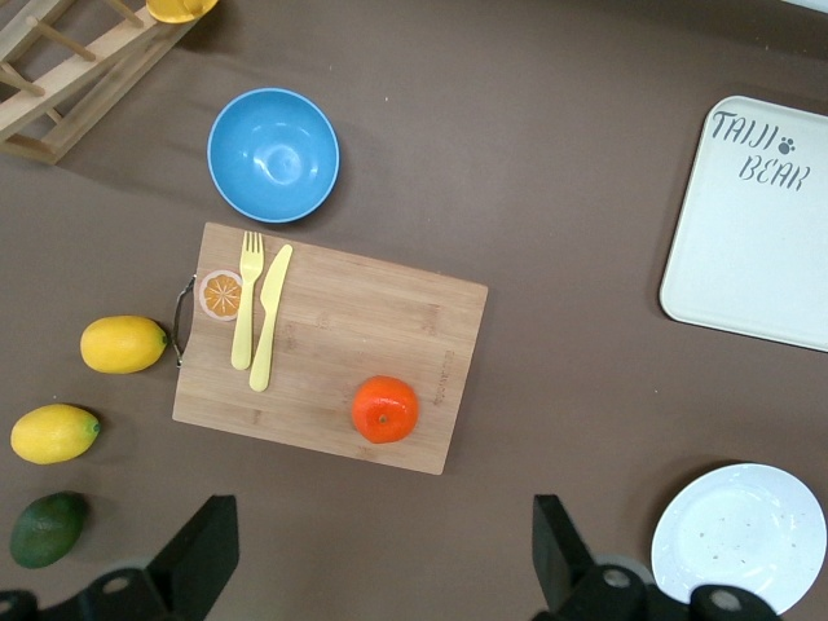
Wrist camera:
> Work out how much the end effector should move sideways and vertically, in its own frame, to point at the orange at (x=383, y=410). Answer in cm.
2.8 cm to the left, then 7.2 cm down
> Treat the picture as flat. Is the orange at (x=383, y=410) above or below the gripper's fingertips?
above
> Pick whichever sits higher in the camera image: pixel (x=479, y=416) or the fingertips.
pixel (x=479, y=416)
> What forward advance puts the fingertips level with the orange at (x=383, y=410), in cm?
approximately 37.0 cm
